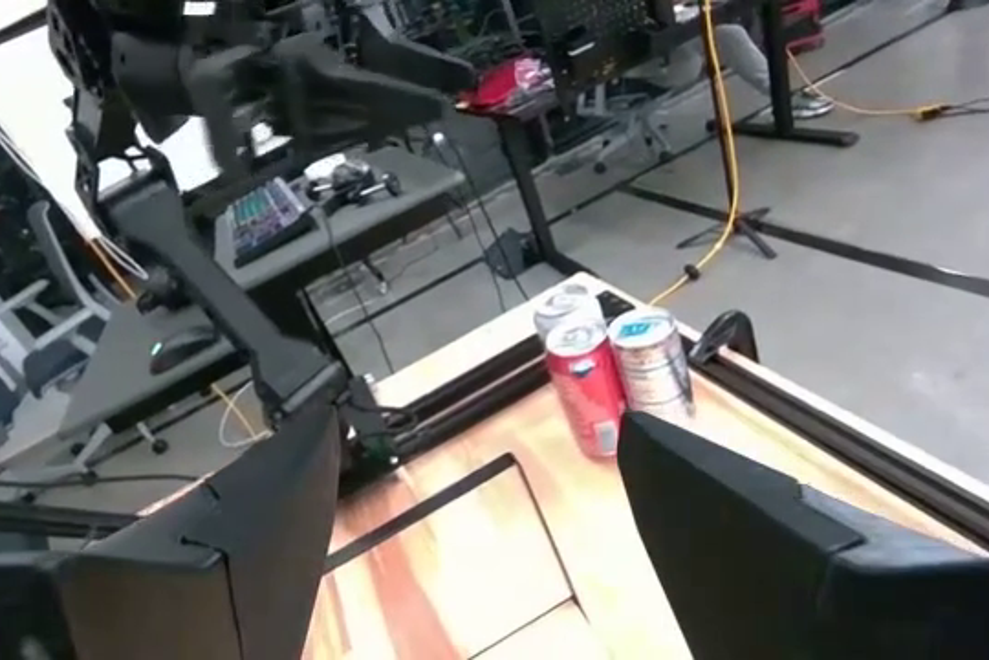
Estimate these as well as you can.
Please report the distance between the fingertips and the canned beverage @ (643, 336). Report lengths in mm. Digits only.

384

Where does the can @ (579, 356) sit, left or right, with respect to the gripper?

right

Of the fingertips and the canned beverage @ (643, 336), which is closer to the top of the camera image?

the canned beverage @ (643, 336)

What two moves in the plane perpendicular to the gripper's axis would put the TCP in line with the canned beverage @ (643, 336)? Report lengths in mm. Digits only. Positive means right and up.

(149, -112)

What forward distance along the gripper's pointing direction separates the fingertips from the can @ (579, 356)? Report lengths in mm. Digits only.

362

